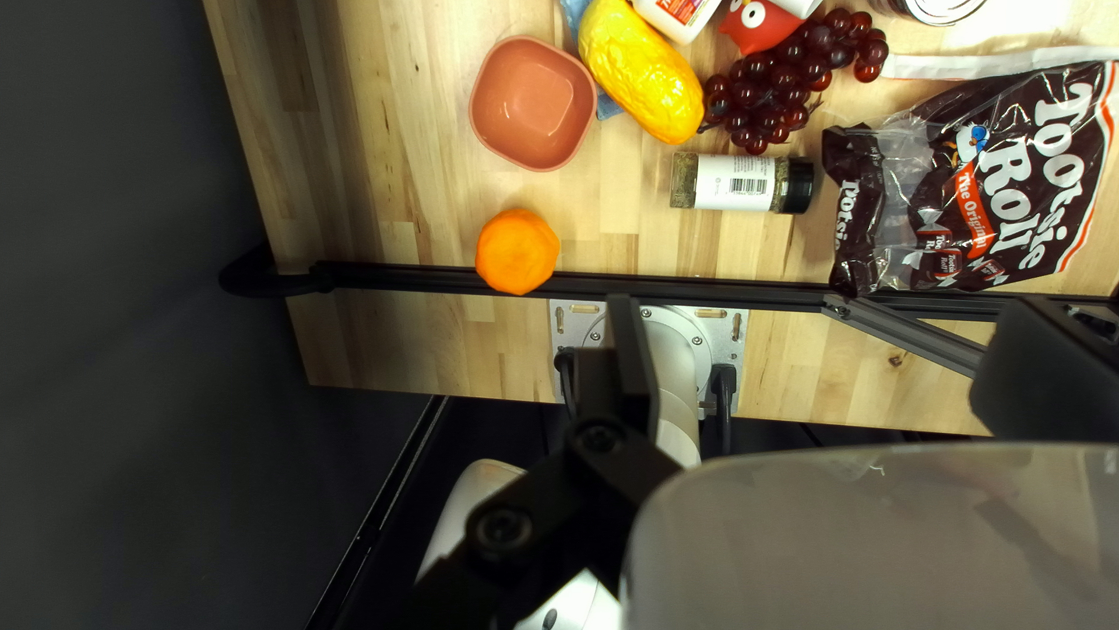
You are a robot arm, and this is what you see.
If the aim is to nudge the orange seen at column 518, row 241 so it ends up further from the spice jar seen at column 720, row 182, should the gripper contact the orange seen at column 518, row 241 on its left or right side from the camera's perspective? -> right
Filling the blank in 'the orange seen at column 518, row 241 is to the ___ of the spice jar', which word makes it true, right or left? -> left
